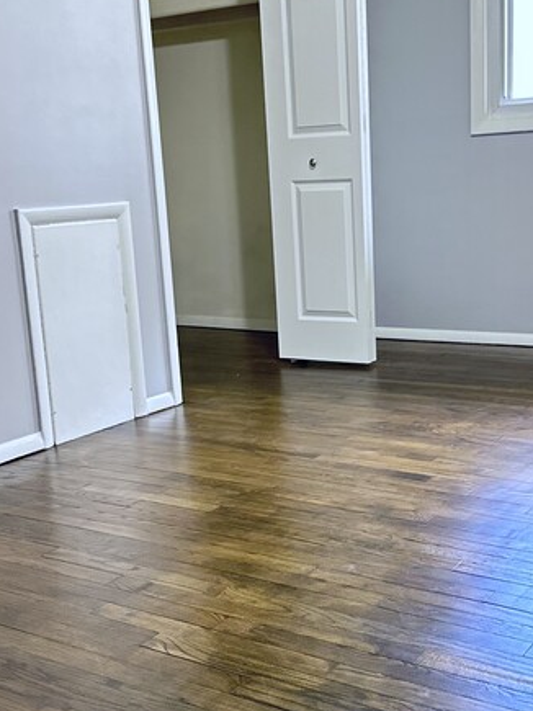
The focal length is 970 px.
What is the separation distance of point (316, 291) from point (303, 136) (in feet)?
2.12

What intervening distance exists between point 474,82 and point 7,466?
8.68ft

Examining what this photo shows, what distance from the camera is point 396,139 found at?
456 cm

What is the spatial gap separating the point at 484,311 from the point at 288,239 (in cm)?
100

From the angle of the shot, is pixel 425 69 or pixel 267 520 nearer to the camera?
pixel 267 520

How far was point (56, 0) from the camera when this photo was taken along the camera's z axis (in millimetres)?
3090

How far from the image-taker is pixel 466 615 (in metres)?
1.78

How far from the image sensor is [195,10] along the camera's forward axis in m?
5.02

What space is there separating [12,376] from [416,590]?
1.60 meters

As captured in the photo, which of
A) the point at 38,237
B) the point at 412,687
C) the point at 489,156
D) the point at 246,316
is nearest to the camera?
the point at 412,687

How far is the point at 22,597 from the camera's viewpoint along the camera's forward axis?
202cm

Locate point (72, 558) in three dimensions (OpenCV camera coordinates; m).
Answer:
(-0.44, 0.46, 2.21)

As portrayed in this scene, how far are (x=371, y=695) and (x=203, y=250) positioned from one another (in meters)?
4.16

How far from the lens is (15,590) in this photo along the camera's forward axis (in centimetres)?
206

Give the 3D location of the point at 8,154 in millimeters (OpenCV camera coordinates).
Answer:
(-768, -601, 2950)

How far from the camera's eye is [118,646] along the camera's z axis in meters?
1.77

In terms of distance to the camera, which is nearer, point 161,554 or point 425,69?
point 161,554

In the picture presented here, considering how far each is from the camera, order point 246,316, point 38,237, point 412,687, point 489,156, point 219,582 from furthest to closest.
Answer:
point 246,316
point 489,156
point 38,237
point 219,582
point 412,687

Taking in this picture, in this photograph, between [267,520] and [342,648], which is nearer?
[342,648]

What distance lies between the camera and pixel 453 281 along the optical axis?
177 inches

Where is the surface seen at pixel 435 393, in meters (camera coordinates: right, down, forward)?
(0.62, 0.14, 3.51)

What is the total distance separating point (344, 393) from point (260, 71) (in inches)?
87.9

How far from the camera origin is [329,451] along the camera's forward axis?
287cm
